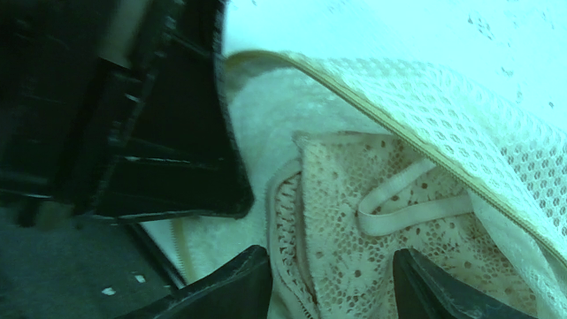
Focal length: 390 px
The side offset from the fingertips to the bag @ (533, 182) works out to 7.2 centimeters right.
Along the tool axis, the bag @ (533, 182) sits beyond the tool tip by 1.2 centimeters.
